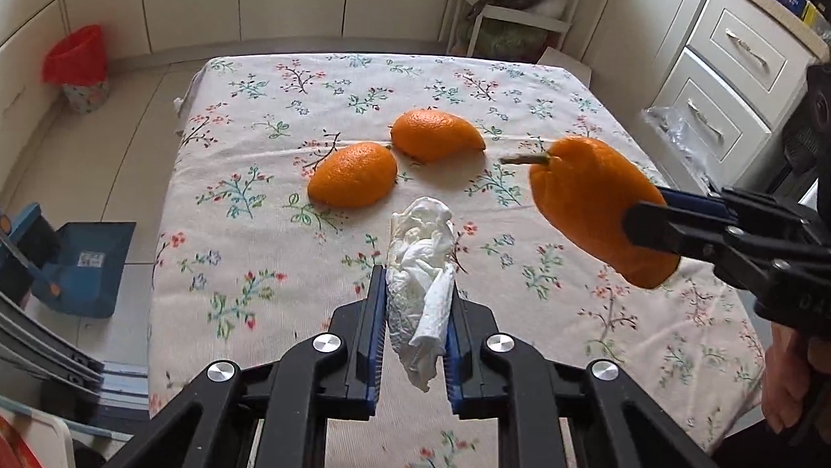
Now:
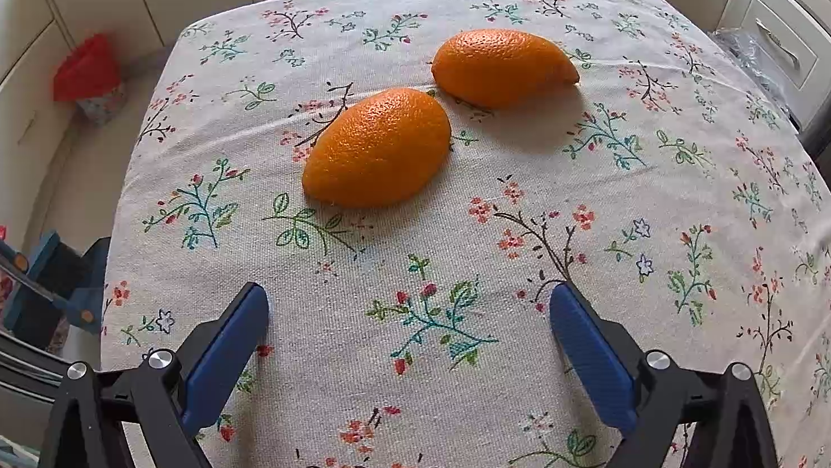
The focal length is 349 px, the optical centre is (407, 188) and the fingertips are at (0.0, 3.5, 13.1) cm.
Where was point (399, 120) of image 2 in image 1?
[369, 161]
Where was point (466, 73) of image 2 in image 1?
[410, 138]
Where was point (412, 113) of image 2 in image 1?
[376, 158]
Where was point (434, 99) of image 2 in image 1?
[389, 151]
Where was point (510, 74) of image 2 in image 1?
[438, 142]
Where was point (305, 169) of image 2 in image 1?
[311, 182]
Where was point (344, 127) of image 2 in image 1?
[338, 161]
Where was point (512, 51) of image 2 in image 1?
[441, 128]
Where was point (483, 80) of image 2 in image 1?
[421, 144]
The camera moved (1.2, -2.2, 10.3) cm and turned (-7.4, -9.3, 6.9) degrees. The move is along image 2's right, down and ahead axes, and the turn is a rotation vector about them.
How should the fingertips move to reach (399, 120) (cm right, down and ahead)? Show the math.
Same point in image 1: (369, 161)
Lens distortion: small
With the camera's turn undone = (369, 161) rotated by (7.4, 9.3, -6.9) degrees = (420, 117)
Shift in x = 420 - 399 = 21 px
Pixels from centre = 420 - 407 = 13 px
Depth = (focal length * move right - pixels from centre * move ahead) / shift = (349 * 1.2 - 13 * 10.3) / 21 = (418.8 - 133.9) / 21 = 284.9 / 21 = 13.6 cm
Right of the camera = (x - centre x) * depth / focal length = (399 - 407) * 13.6 / 349 = -0.3 cm
Down from the camera = (y - centre y) * depth / focal length = (120 - 188) * 13.6 / 349 = -2.6 cm
Offset = (right, down, depth) - fingertips = (-0.3, -2.6, 13.6) - (0.0, 3.5, 13.1) = (-0.3, -6.1, 0.5) cm
Would the fingertips close on that exact spot? no
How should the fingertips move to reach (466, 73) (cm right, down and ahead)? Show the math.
Same point in image 1: (410, 138)
Lens distortion: too large to triangulate
Depth ~ 16.0 cm
Right of the camera ~ 2.8 cm
Down from the camera ~ -5.5 cm
Offset = (right, down, depth) - fingertips = (2.8, -5.5, 16.0) - (0.0, 3.5, 13.1) = (2.8, -9.0, 2.9) cm
Would the fingertips close on that exact spot? no
